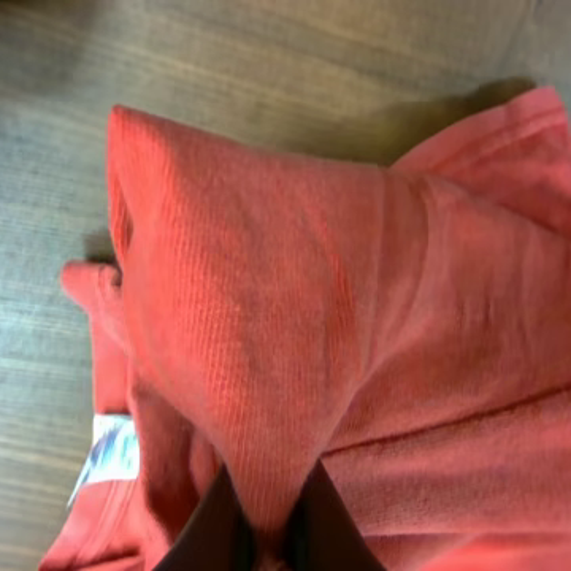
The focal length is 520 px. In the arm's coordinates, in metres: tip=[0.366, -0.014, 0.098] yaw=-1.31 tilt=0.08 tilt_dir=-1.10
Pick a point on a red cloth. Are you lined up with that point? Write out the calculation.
Red cloth: pixel (495, 319)
Going straight down, the gripper lands at: (252, 252)
Error right in the image: about 0.084 m
Error up in the image: about -0.015 m
Image right, in the arm's axes = (cos(yaw), sin(yaw)) = (cos(-1.31), sin(-1.31)) = (0.258, -0.966)
Image up, in the arm's axes = (-sin(yaw), cos(yaw)) = (0.966, 0.258)
Move = error right * image right + error up * image up = 0.084 * (0.258, -0.966) + (-0.015) * (0.966, 0.258) = (0.007, -0.085) m
New position = tip + move = (0.366, -0.014) + (0.007, -0.085) = (0.373, -0.099) m
Length of the move = sqrt(0.007^2 + (-0.085)^2) = 0.085 m
Lined up (within 0.02 m)? 0.085 >= 0.02, so no
